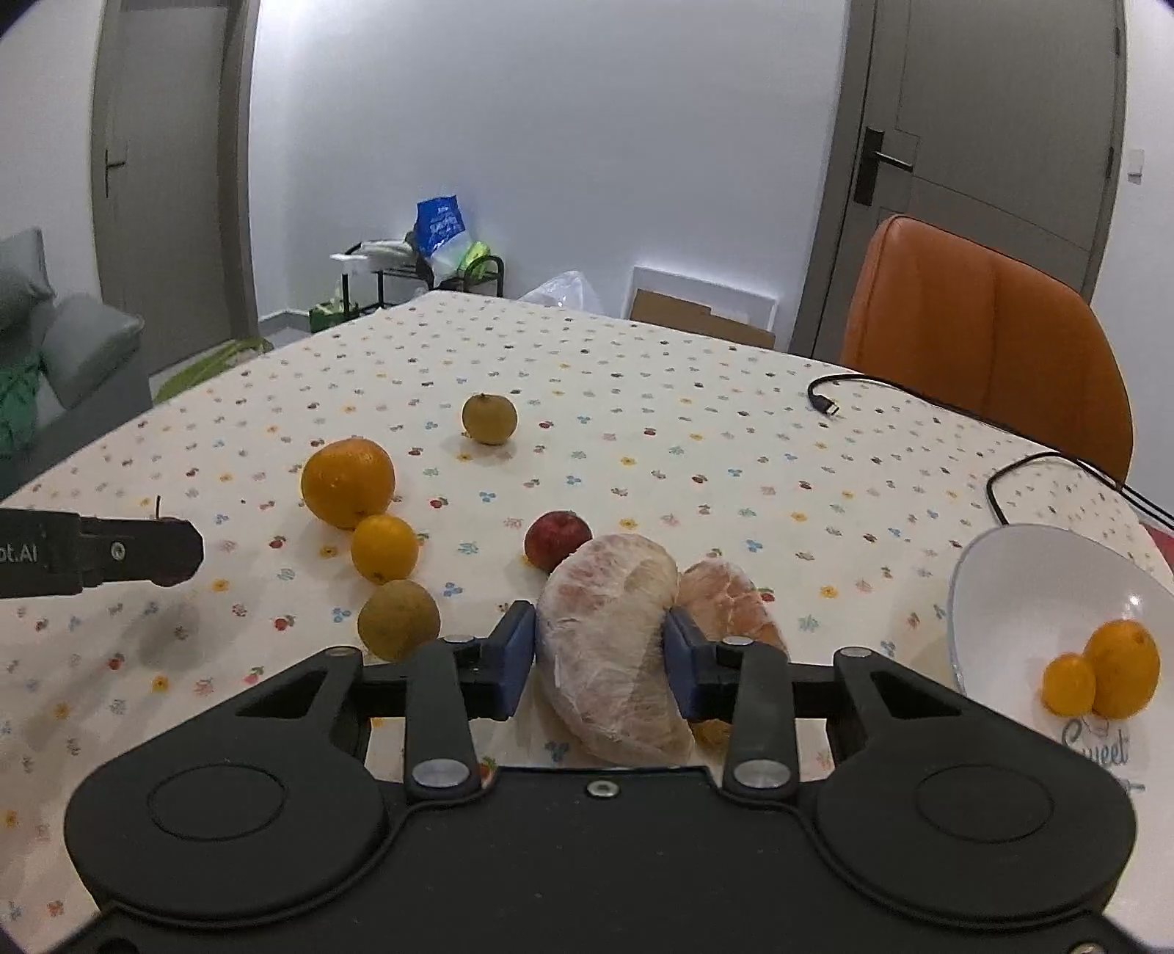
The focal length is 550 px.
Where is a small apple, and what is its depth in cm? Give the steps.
Pixel: (556, 534)
Endpoints: (528, 558), (578, 517)
Apparent size = √((578 − 528)² + (558 − 517)²) = 65 px
Physical size ≈ 2.4 cm
Depth = focal length × physical size / apparent size = 550 × 2.4 / 65 = 20.3 cm
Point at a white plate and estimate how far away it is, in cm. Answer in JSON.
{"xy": [1033, 591], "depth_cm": 18.5}
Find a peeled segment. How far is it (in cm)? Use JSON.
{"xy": [605, 601], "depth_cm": 12.9}
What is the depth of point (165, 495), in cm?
20.9
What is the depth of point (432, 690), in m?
0.08
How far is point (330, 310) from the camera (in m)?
1.95
